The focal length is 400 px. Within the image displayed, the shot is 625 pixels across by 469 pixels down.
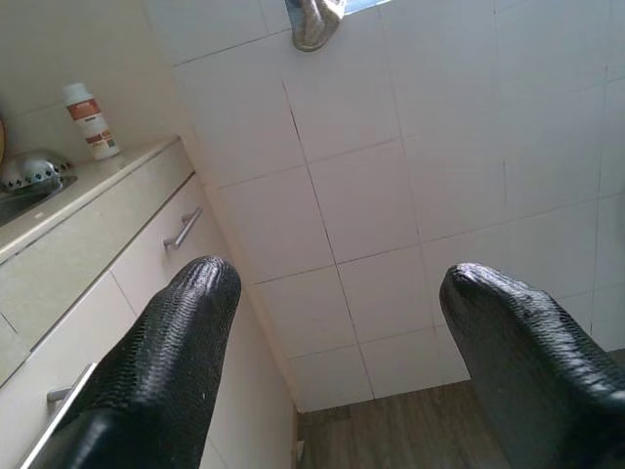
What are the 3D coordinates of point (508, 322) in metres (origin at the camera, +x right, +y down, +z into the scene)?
(0.035, 0.016, 0.073)

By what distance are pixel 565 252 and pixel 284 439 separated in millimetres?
765

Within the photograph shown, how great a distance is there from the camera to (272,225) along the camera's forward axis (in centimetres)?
85.8

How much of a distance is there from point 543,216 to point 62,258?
0.88 m

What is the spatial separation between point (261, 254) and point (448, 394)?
1.994 ft

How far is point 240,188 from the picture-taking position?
0.83 metres

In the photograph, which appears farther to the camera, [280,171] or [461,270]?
[280,171]

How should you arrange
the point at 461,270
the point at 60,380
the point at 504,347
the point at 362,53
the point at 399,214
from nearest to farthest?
the point at 504,347, the point at 461,270, the point at 60,380, the point at 362,53, the point at 399,214

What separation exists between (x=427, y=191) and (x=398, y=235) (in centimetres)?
11.4

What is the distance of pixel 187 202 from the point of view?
725 millimetres

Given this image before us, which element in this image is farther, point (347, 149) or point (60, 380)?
point (347, 149)

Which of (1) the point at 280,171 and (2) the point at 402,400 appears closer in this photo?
(1) the point at 280,171

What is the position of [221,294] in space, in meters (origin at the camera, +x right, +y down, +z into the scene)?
(-0.021, 0.013, 0.089)

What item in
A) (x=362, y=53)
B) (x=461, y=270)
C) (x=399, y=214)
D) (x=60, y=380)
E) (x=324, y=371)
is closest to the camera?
(x=461, y=270)

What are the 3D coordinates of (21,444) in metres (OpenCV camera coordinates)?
(-0.225, 0.157, 0.306)

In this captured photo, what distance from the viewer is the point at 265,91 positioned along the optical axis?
0.74 meters

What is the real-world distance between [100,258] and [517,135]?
763mm

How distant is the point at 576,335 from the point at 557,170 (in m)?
0.90

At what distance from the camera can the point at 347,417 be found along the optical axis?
41.46 inches

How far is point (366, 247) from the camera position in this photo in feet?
2.89

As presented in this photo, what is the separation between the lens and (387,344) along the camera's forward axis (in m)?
1.00

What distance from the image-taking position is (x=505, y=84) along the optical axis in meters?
0.74

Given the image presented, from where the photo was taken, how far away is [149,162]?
618mm
